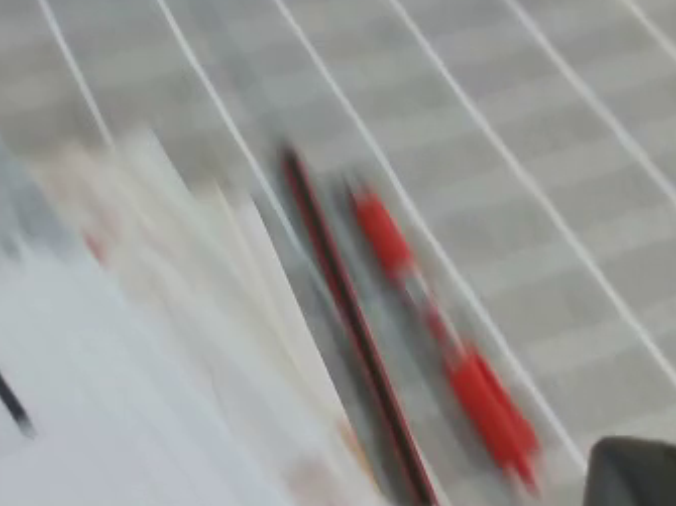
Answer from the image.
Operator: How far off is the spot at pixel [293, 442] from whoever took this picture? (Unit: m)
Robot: Roughly 0.349m
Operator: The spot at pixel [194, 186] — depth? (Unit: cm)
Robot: Roughly 45.6cm
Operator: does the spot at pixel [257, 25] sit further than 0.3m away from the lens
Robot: Yes
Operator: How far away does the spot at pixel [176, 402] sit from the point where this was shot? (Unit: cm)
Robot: Roughly 33.7cm
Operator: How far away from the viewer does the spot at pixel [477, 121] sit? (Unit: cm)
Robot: Roughly 49.1cm
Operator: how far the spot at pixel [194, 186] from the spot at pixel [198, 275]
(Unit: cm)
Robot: Roughly 6.7cm
